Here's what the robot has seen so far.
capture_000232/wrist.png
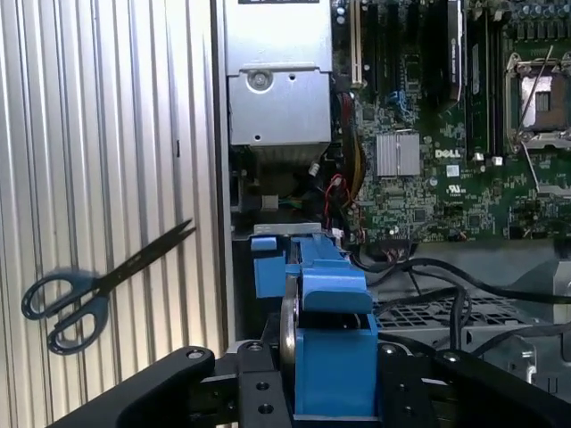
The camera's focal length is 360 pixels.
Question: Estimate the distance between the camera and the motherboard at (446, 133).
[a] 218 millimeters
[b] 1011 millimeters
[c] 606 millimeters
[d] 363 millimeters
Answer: d

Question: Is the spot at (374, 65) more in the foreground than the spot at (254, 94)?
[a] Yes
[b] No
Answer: b

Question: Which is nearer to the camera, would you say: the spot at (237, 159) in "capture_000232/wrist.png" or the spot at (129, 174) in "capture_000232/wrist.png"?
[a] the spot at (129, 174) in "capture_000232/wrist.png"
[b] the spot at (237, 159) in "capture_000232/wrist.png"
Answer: b

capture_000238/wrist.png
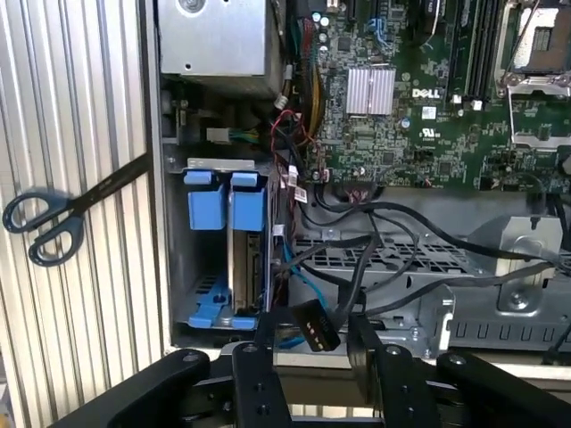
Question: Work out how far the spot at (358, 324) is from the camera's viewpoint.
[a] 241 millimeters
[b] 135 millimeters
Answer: b

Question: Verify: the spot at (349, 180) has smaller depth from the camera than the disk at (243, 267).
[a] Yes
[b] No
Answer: b

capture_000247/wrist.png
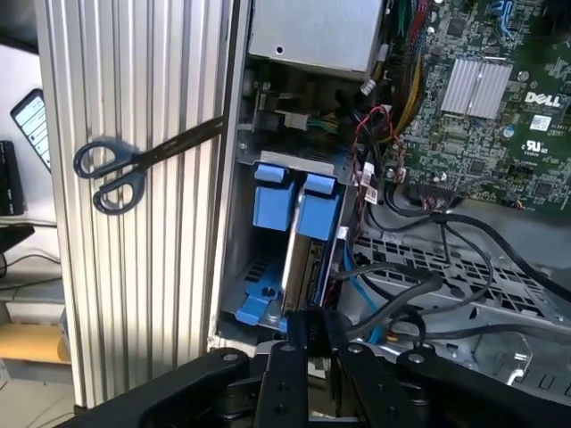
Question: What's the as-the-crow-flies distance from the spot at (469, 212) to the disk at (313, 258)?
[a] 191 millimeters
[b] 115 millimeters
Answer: a

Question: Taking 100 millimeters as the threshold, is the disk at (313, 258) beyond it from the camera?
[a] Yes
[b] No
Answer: a

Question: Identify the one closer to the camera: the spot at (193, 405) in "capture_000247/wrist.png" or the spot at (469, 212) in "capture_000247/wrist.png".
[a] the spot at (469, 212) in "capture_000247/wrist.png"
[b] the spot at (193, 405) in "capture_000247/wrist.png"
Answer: b

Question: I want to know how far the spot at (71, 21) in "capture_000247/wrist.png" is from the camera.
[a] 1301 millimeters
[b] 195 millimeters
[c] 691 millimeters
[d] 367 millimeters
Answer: d

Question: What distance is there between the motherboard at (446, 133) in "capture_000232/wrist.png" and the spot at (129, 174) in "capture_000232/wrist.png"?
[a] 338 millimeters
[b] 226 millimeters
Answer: a

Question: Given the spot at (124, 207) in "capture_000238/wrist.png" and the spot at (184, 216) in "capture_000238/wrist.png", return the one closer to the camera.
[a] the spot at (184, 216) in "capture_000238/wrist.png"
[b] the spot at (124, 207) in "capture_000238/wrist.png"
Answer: a

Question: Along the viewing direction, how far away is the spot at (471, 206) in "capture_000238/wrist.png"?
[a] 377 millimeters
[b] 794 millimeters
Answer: a

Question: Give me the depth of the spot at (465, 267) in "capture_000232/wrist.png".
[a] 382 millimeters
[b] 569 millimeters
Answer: a

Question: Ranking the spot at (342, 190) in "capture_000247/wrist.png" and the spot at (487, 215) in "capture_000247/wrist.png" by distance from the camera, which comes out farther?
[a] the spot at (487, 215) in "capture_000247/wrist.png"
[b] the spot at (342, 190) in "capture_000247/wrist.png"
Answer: a

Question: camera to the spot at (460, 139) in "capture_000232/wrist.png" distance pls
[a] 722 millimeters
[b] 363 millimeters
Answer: b

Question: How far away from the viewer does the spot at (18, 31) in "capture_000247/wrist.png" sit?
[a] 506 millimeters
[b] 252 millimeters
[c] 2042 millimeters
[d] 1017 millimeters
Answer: a

